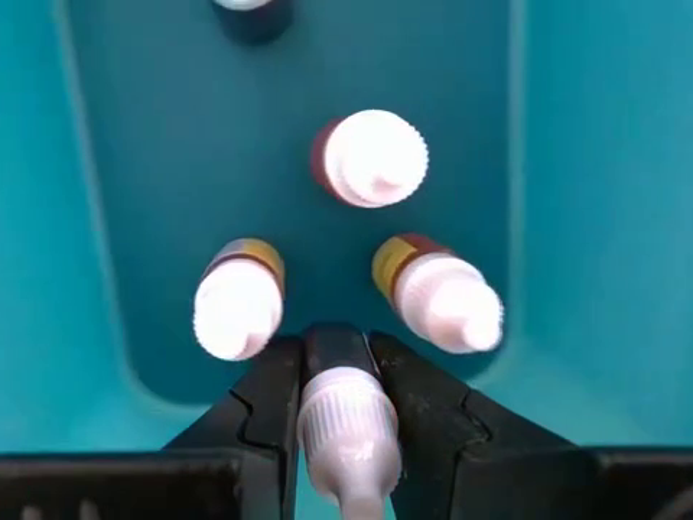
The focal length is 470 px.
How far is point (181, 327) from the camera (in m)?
0.127
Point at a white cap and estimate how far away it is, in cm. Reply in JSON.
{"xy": [347, 418], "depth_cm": 7.3}
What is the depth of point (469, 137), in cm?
11.8
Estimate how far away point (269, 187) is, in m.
0.119
